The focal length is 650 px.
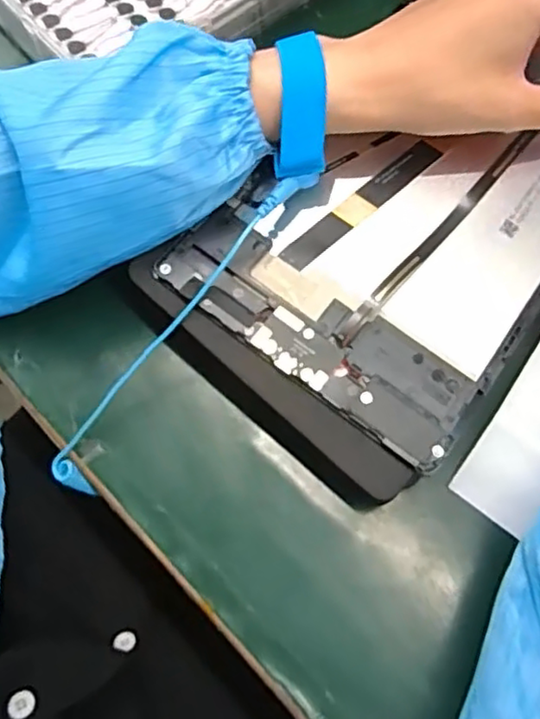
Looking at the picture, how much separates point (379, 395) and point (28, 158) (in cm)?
16.7

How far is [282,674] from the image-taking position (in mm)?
275

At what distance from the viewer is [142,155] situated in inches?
9.96

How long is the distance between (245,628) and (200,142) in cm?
19.9

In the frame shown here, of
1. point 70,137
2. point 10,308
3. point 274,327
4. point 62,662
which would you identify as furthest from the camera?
point 62,662

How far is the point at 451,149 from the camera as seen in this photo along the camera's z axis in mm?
304

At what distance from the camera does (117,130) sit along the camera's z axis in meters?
0.26

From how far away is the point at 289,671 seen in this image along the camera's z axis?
27.5cm

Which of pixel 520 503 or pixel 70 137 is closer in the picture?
pixel 70 137

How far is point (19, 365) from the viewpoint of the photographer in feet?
1.06

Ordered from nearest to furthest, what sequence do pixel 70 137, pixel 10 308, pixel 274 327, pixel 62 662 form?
pixel 70 137, pixel 274 327, pixel 10 308, pixel 62 662

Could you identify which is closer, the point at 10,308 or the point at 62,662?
the point at 10,308

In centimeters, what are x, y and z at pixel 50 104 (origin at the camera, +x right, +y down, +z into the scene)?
(-8.6, -10.1, 25.4)

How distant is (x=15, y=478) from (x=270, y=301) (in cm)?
29.5

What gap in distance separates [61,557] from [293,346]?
0.913ft

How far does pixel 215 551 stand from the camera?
11.52 inches

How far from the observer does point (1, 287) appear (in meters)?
0.29

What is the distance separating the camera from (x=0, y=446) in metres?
0.52

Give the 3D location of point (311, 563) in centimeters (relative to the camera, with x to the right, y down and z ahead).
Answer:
(1.9, 8.5, 28.7)

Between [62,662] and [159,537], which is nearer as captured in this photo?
[159,537]

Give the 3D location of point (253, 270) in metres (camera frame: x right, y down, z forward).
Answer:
(-0.007, -0.040, 0.287)

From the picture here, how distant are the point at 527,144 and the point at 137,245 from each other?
19.4 cm
